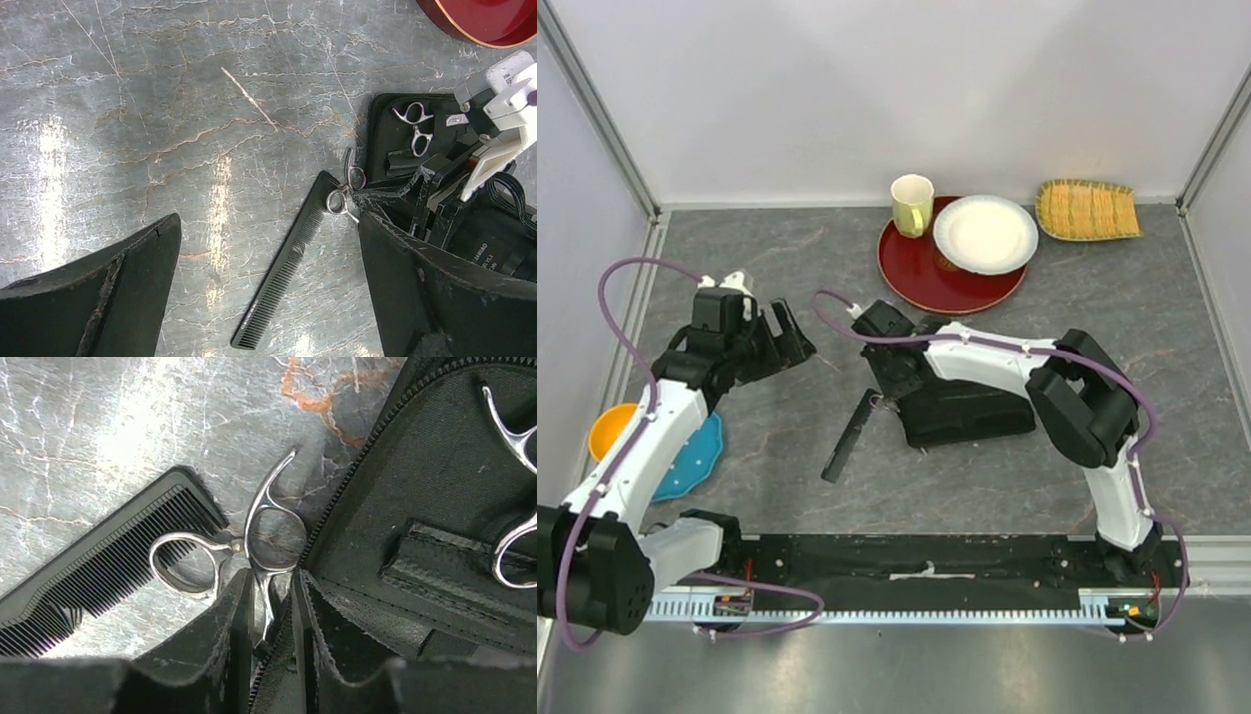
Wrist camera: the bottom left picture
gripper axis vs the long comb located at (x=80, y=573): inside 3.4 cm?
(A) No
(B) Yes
(A)

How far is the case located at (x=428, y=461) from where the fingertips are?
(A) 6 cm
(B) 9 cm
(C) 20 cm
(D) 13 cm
(A)

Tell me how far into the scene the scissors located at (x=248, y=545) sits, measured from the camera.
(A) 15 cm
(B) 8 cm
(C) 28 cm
(A)

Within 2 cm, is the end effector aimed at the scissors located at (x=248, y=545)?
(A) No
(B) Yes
(B)

